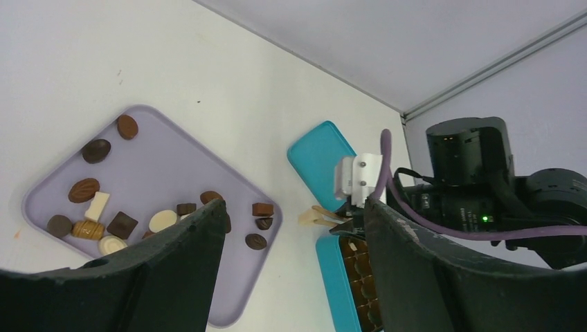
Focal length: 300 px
From the viewpoint of the camera, is the dark chocolate at x=255, y=241 to the right or left of the lilac tray at x=160, y=169?
right
Taking the dark chocolate at x=255, y=241 as the starting point, is the lilac tray at x=160, y=169 up or down in the frame?
up
After a forward step of 10 centimeters, would the gripper's fingertips sit beyond the lilac tray at x=160, y=169?
nope
